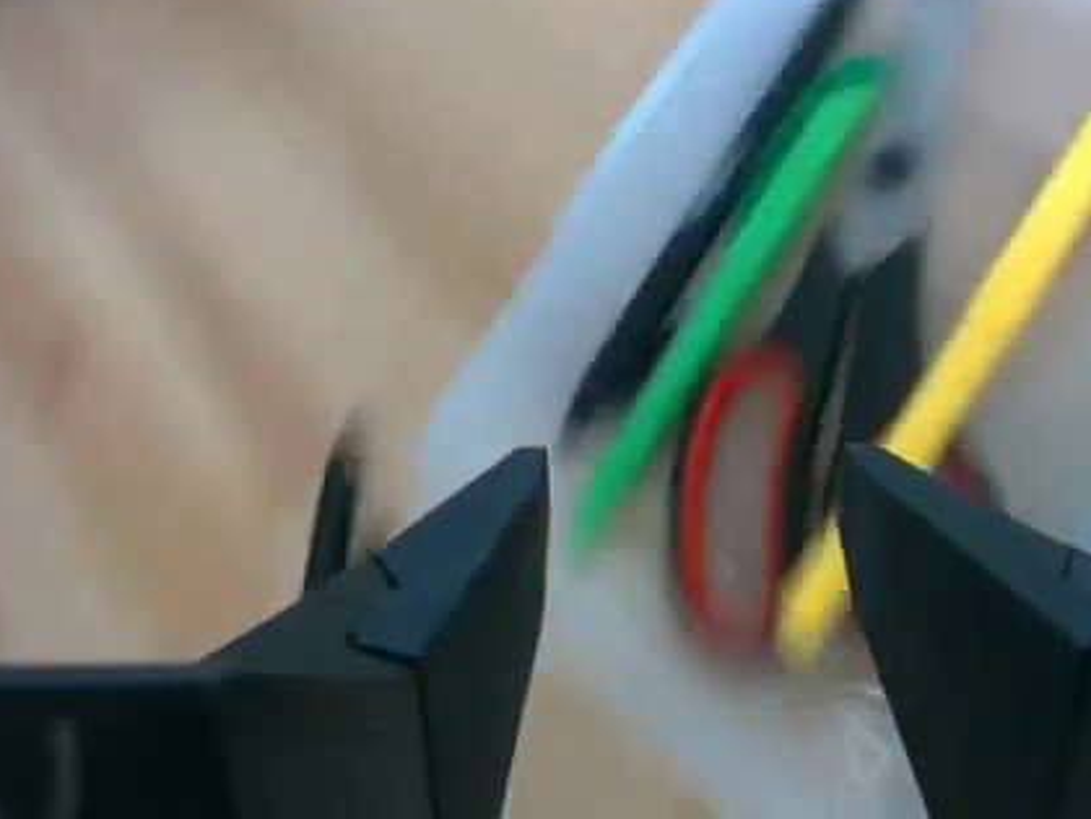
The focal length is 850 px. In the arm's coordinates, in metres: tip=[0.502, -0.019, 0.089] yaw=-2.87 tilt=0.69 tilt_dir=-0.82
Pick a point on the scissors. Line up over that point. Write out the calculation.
Scissors: pixel (801, 399)
Spot straight below the gripper: (821, 521)
Offset right in the image ≈ -0.004 m
Offset up in the image ≈ 0.028 m
Image right, in the arm's axes = (cos(yaw), sin(yaw)) = (cos(-2.87), sin(-2.87)) = (-0.963, -0.268)
Image up, in the arm's axes = (-sin(yaw), cos(yaw)) = (0.268, -0.963)
Move = offset right * image right + offset up * image up = -0.004 * (-0.963, -0.268) + 0.028 * (0.268, -0.963) = (0.011, -0.026) m
New position = tip + move = (0.502, -0.019) + (0.011, -0.026) = (0.513, -0.045) m
Distance to move = sqrt(0.011^2 + (-0.026)^2) = 0.028 m
Lined up to begin with (within 0.02 m)? 0.028 >= 0.02, so no
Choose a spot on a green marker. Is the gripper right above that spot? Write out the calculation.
Green marker: pixel (835, 107)
Spot straight below the gripper: (821, 521)
Offset right in the image ≈ 0.010 m
Offset up in the image ≈ 0.096 m
Image right, in the arm's axes = (cos(yaw), sin(yaw)) = (cos(-2.87), sin(-2.87)) = (-0.963, -0.268)
Image up, in the arm's axes = (-sin(yaw), cos(yaw)) = (0.268, -0.963)
Move = offset right * image right + offset up * image up = 0.010 * (-0.963, -0.268) + 0.096 * (0.268, -0.963) = (0.016, -0.095) m
New position = tip + move = (0.502, -0.019) + (0.016, -0.095) = (0.518, -0.114) m
Distance to move = sqrt(0.016^2 + (-0.095)^2) = 0.096 m
Lined up (within 0.02 m)? 0.096 >= 0.02, so no
